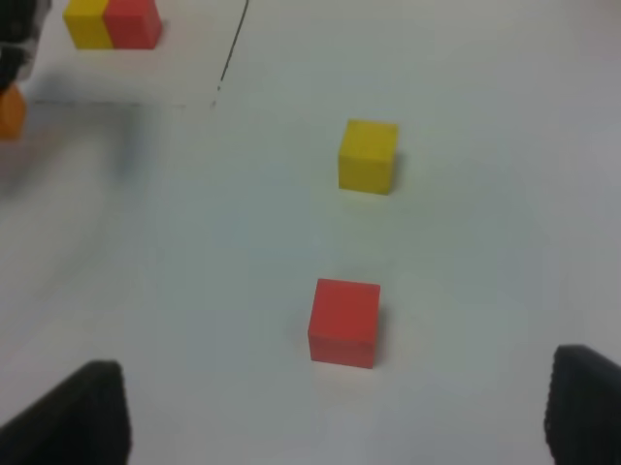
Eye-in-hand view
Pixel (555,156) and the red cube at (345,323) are 249 mm apart.
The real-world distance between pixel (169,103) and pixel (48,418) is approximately 490 mm.
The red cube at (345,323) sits 356 mm from the camera.
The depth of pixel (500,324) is 389 mm.
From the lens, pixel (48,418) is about 92 mm away.
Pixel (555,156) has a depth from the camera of 482 mm.
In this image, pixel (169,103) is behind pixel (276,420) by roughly 194 mm.
